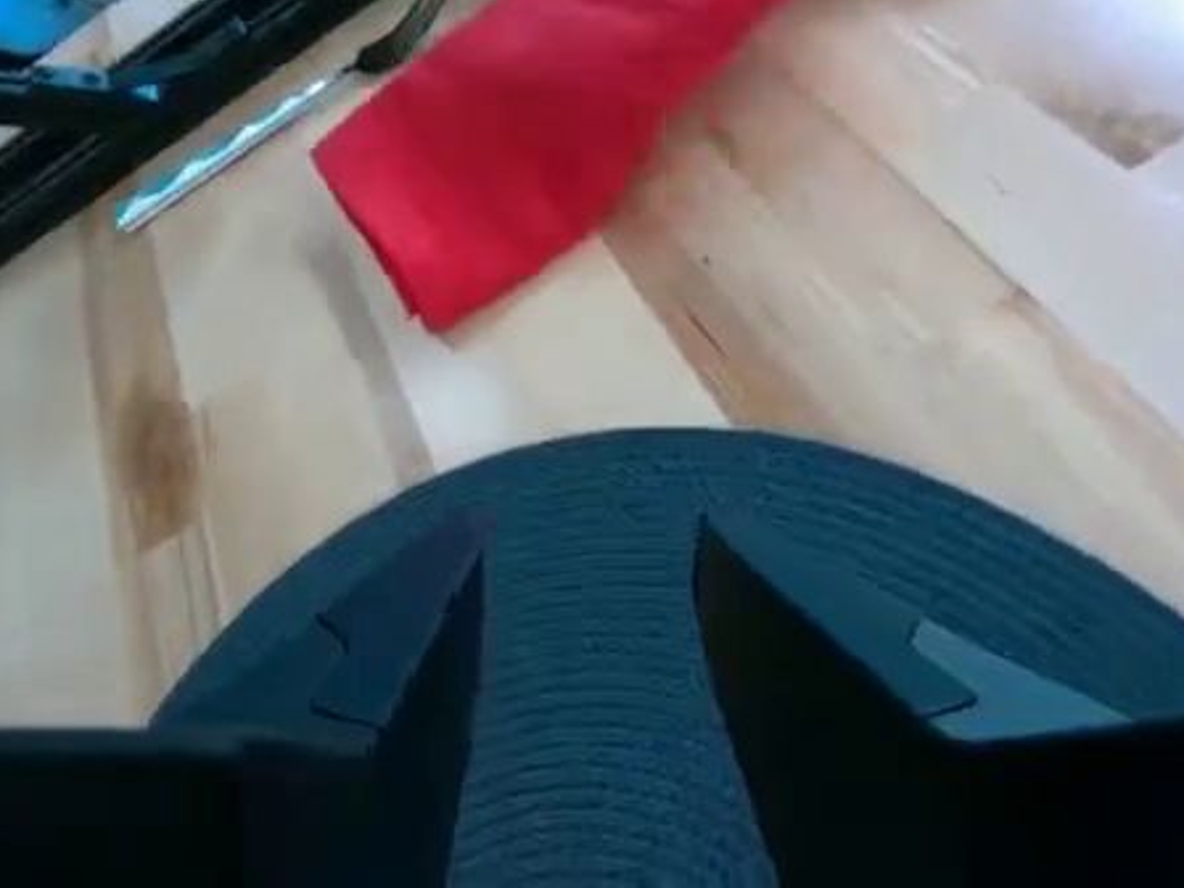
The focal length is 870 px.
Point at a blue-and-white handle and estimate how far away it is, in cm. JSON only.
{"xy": [149, 202], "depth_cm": 43.9}
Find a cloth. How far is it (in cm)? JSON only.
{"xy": [477, 165], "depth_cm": 33.6}
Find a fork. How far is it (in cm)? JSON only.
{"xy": [376, 51], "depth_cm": 42.6}
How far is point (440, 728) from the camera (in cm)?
7.7
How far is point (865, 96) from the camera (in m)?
0.304
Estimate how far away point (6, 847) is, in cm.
3.5
